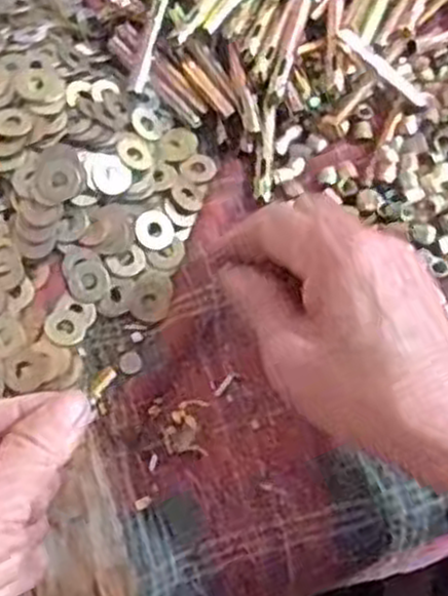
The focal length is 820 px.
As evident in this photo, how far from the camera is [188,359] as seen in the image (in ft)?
1.268

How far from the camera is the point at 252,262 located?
35.6cm

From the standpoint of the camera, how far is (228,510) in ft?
1.181

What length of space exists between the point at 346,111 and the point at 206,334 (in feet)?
0.504

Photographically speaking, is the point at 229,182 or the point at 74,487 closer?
the point at 74,487

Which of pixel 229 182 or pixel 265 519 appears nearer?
pixel 265 519

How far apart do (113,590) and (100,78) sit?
251mm

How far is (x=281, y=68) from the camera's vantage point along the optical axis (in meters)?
0.437

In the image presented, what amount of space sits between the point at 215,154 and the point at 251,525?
0.191m

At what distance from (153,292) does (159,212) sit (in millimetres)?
42

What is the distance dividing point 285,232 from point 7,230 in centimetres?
14.6

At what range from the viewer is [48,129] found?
390mm

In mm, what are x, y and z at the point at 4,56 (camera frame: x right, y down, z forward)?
(-112, -124, 403)

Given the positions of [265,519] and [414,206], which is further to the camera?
[414,206]

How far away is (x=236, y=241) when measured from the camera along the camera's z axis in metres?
0.359

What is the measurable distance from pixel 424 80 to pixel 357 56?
0.160 feet

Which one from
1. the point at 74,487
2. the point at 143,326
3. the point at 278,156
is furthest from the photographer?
the point at 278,156

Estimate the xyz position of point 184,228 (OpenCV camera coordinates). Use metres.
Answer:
(-0.020, -0.036, 0.411)

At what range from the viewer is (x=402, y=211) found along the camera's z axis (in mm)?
418

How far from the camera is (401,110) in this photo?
461 mm

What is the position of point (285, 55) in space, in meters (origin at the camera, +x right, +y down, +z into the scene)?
(0.033, -0.131, 0.437)

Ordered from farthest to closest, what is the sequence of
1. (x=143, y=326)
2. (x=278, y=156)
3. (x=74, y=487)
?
(x=278, y=156) > (x=143, y=326) > (x=74, y=487)

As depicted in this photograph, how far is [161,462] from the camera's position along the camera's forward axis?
0.364 metres
